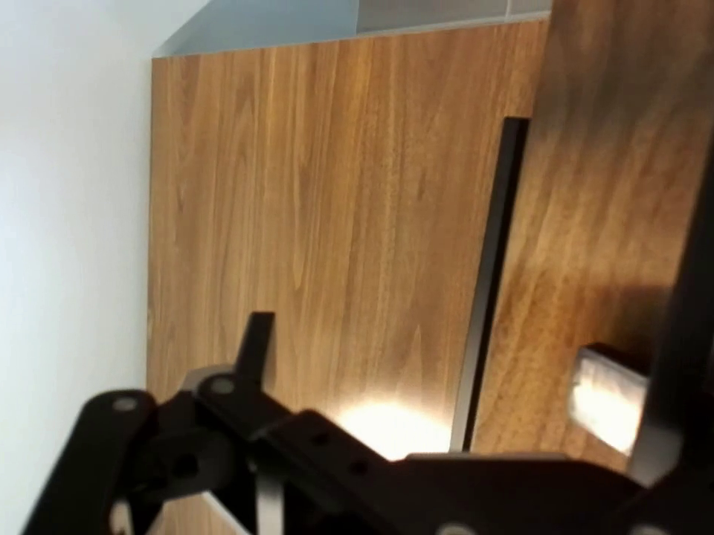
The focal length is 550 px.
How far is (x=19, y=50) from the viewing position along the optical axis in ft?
1.99

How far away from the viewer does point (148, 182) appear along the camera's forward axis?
726mm

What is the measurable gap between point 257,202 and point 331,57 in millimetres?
160

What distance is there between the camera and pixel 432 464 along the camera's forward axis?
3.74 inches

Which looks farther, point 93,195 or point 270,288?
point 93,195

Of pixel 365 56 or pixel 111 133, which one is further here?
pixel 111 133

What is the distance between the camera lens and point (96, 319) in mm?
733

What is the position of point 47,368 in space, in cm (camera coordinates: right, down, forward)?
(-42.0, 13.7, 71.4)

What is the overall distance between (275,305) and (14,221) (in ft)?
1.25

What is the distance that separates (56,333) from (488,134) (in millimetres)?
635

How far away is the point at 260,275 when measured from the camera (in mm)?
530

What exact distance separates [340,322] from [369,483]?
1.193 feet

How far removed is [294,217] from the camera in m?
0.48

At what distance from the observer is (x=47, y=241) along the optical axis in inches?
26.43

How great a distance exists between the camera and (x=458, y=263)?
1.146 ft

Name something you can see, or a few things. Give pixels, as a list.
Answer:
- handle (711, 268)

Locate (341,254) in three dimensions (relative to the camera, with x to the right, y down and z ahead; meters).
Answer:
(-0.013, -0.010, 0.434)

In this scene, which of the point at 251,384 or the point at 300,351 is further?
the point at 300,351
